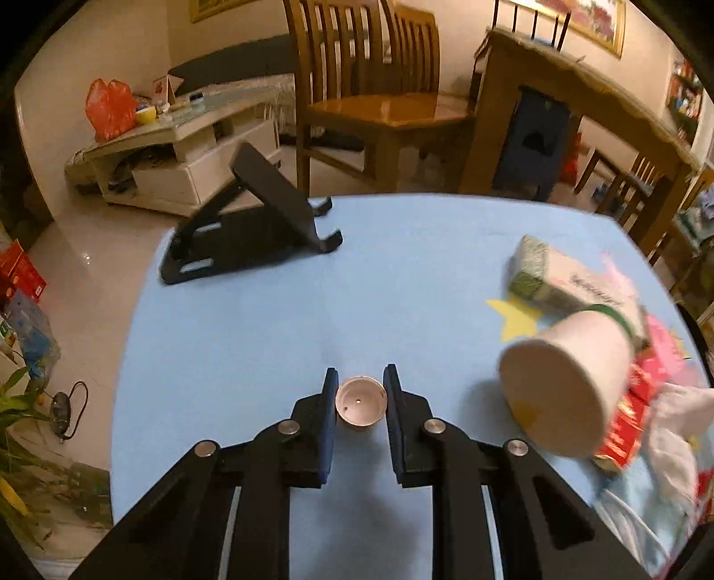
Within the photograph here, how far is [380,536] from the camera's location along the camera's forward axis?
0.100 m

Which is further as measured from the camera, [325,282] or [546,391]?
[325,282]

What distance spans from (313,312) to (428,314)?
0.077 meters

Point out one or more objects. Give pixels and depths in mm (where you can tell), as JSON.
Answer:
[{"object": "wooden dining table", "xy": [580, 89]}, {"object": "black folding stand", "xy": [250, 227], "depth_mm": 208}, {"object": "blue table", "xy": [267, 321], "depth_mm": 173}, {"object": "white paper cup", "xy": [567, 379], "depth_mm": 92}, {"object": "small silvery metal cup", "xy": [359, 403], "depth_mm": 107}, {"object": "green-and-white tissue pack", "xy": [567, 277], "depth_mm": 176}]

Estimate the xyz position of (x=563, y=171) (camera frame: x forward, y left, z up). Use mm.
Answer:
(1489, -1596, 1073)

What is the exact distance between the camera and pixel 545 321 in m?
0.181

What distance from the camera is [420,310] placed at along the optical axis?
18.3 cm

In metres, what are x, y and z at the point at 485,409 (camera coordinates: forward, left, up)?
(0.142, -0.075, -0.060)

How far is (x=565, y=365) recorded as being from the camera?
91 mm

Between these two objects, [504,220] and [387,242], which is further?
[504,220]

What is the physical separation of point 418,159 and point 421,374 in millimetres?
1525

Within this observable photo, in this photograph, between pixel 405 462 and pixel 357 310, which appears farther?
pixel 357 310

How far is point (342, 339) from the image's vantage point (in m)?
0.168

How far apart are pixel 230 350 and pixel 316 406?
97mm

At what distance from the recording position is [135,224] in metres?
1.015

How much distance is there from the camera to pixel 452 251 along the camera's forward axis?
0.221 metres

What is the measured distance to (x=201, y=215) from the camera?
0.193m

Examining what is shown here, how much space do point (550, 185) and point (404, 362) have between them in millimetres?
1607
